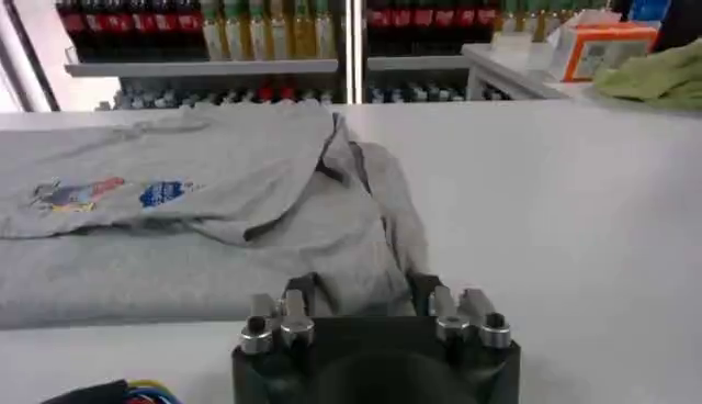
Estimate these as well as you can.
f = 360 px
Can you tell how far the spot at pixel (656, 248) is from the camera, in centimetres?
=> about 26.2 centimetres
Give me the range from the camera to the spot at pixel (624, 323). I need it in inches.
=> about 8.1 inches
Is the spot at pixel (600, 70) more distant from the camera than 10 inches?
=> yes
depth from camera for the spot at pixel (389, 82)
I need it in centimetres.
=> about 143.0 centimetres
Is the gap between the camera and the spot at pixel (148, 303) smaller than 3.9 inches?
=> no
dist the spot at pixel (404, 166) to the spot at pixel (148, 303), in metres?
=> about 0.260 metres
